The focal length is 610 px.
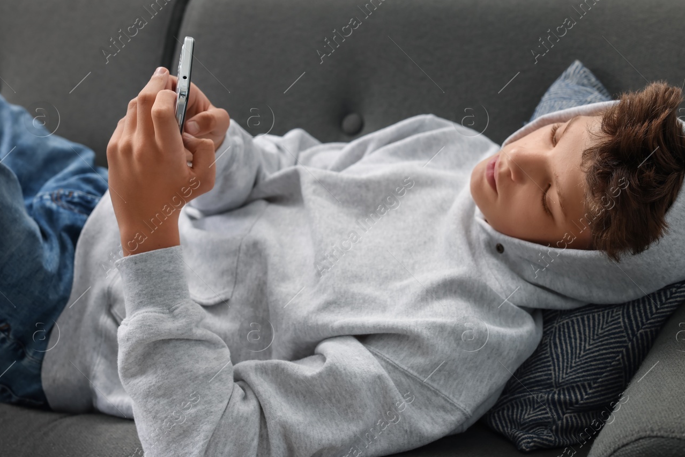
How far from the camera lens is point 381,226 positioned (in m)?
1.02

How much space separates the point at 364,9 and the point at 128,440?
36.5 inches

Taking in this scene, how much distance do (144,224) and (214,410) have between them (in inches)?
9.9

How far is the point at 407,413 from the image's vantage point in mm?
849

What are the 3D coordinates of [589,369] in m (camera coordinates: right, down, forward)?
(0.36, 0.20, 0.87)

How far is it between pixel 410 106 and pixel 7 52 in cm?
92

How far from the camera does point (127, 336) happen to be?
78 cm

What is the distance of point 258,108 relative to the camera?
4.32 feet

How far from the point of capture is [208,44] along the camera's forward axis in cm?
134

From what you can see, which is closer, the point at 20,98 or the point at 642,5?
the point at 642,5

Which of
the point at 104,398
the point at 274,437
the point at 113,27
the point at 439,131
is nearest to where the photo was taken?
the point at 274,437

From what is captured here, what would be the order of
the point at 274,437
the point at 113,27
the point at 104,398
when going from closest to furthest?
1. the point at 274,437
2. the point at 104,398
3. the point at 113,27

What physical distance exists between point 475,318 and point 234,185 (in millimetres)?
458

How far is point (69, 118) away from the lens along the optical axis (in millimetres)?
1379

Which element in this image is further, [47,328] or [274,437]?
[47,328]

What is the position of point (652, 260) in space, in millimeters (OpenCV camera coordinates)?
(424, 44, 819)

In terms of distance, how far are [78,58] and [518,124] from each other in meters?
0.97

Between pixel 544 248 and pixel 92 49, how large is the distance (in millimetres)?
1067

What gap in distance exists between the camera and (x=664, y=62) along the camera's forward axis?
110 centimetres

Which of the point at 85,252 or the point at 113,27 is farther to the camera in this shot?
the point at 113,27

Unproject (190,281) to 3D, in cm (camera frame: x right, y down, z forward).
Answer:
(-25, 9, 100)

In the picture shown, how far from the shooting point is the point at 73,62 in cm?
137

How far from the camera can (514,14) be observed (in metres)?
1.21
